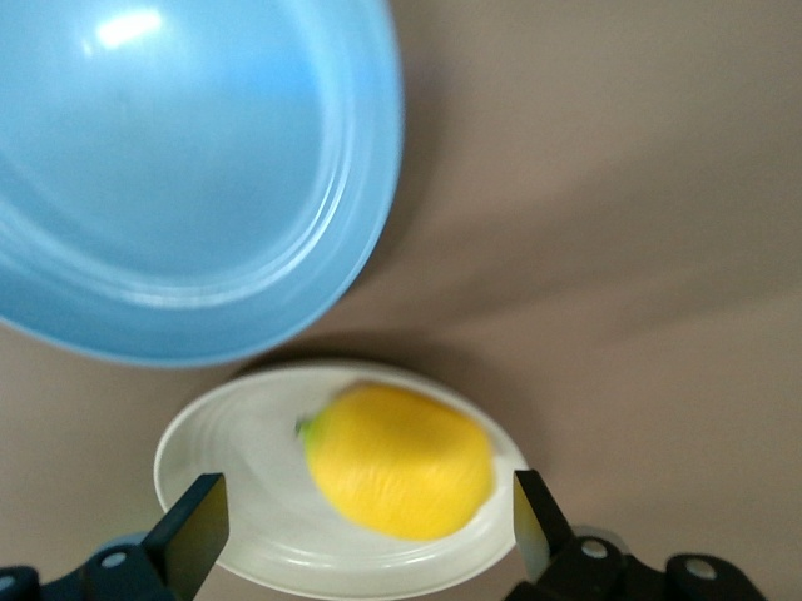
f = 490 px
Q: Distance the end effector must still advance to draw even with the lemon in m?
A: 0.046
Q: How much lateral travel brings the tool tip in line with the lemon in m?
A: 0.008 right
